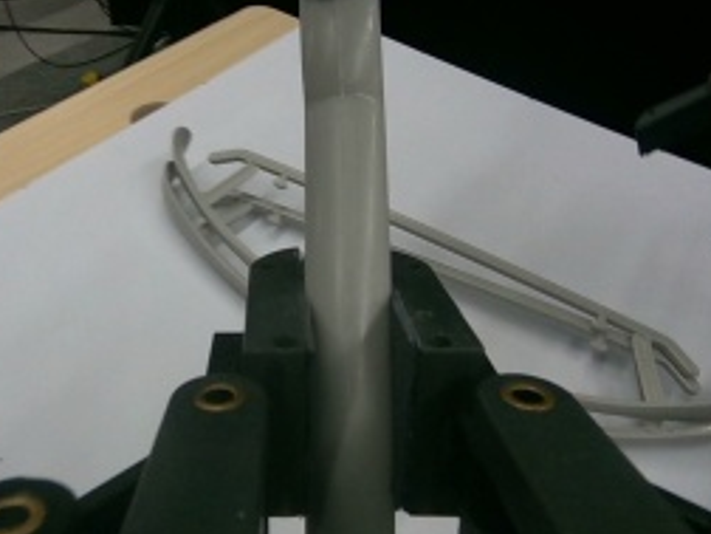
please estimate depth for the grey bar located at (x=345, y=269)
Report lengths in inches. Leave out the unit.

3.7

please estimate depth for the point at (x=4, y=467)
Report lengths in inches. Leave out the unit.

12.1

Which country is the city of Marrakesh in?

Marrakesh is in Morocco.

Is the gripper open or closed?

The gripper is closed around a grey bar.

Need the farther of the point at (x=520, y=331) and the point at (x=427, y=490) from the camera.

point at (x=520, y=331)

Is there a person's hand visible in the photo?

No, there isn't.

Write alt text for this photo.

A view from a robot's gripper shows grey plastic parts on a white surface with a wooden edge.

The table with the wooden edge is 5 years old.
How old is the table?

The table is 5 years old.

